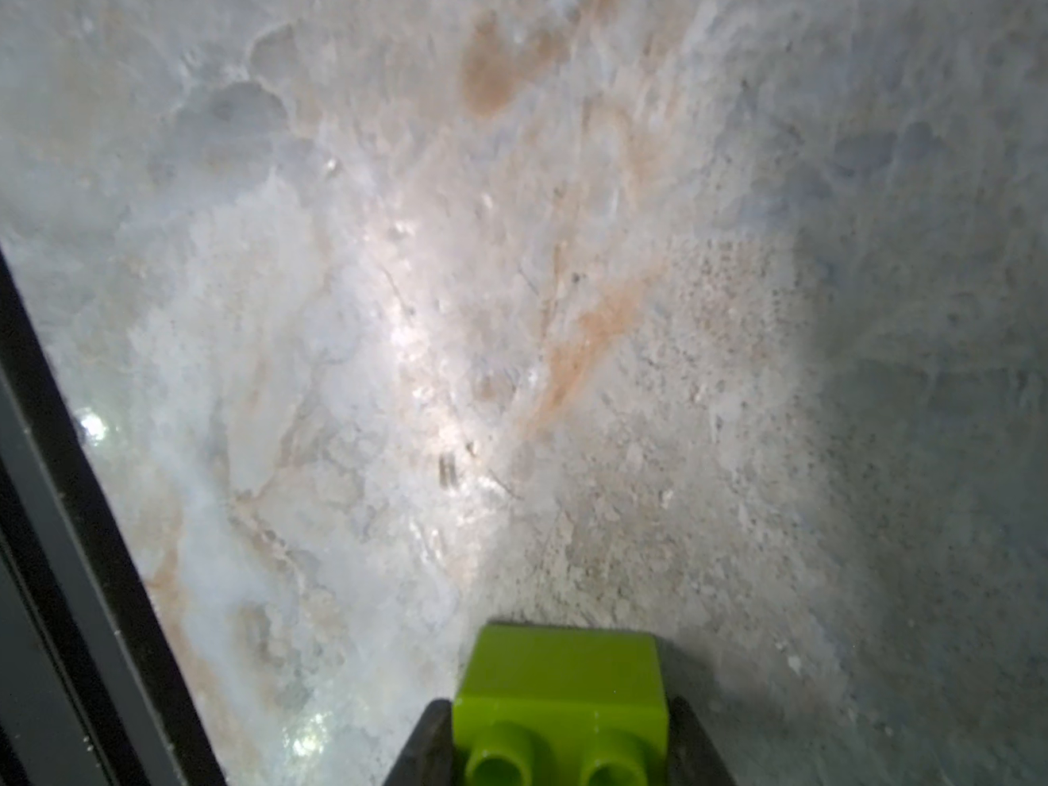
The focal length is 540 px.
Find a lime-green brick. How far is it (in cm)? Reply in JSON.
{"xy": [559, 719], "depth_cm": 7.7}
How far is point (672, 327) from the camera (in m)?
0.085
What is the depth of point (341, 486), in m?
0.098
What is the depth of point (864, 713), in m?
0.095
